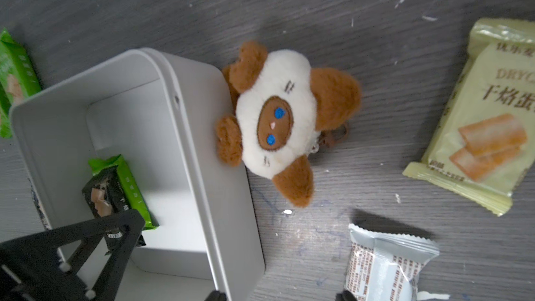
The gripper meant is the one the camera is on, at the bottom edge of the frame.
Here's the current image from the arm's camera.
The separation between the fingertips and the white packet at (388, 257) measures 3.2 in.
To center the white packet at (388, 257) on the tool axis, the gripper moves 2.6 in to the right and 0.9 in down.
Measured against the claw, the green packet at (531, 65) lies right.
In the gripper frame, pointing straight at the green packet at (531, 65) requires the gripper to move up.
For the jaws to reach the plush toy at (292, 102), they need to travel 0.1 in to the right, 2.7 in up and 2.4 in forward.
